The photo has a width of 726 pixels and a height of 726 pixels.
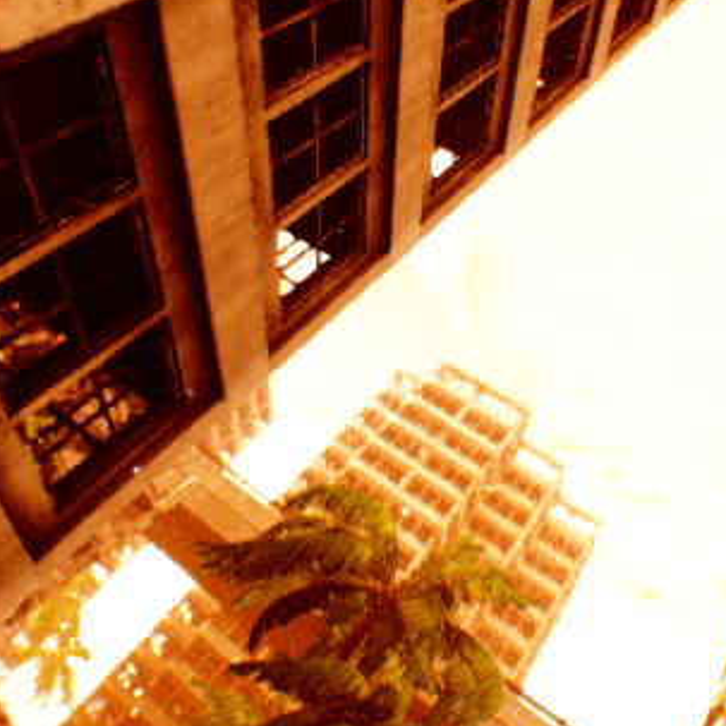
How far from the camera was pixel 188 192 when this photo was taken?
6.41m

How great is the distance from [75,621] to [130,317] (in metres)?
55.1

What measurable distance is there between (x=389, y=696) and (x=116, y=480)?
10315 millimetres

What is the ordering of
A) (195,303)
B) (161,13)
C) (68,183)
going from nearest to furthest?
(161,13), (195,303), (68,183)

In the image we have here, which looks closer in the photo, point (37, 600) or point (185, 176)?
point (185, 176)

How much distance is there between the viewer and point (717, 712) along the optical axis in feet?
122

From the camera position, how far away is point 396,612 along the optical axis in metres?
18.3

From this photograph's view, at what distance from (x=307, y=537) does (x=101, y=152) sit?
448 inches

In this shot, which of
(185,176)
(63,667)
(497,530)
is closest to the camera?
(185,176)

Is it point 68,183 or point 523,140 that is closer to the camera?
point 68,183

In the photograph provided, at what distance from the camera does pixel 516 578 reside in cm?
7791

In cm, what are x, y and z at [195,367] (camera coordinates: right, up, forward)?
(-170, 2, 806)

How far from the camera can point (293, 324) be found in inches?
364

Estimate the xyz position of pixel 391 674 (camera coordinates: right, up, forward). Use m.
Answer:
(0.78, -7.45, 20.51)

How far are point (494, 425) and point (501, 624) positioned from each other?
56.6ft

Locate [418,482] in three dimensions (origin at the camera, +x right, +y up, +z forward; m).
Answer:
(5.17, -10.22, 72.09)

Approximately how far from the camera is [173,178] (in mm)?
6330

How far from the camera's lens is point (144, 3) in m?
5.15

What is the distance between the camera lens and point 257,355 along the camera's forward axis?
8.68m

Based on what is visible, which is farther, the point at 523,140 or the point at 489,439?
the point at 489,439

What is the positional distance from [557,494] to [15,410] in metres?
78.3

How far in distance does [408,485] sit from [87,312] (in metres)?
62.1

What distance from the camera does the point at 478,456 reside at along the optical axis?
74414 mm
